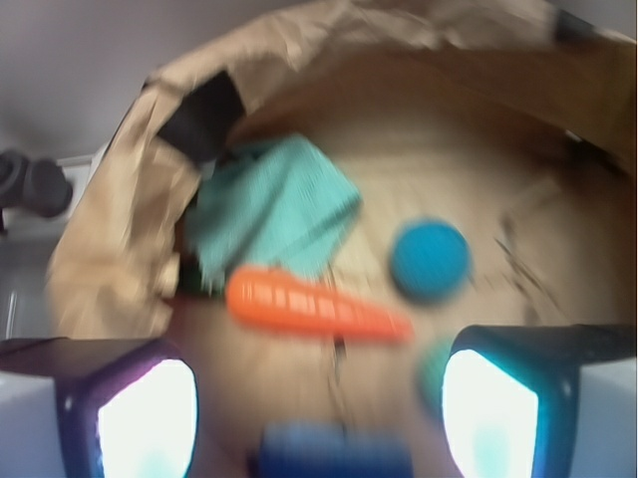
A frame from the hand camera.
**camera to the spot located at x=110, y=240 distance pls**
It's about 0.114 m away.

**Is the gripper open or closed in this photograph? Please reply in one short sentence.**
The gripper is open.

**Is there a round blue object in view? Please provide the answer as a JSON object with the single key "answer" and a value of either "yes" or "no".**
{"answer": "yes"}

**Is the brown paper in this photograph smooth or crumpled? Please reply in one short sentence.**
The brown paper is crumpled.

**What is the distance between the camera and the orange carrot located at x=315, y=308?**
Maybe 0.168 m.

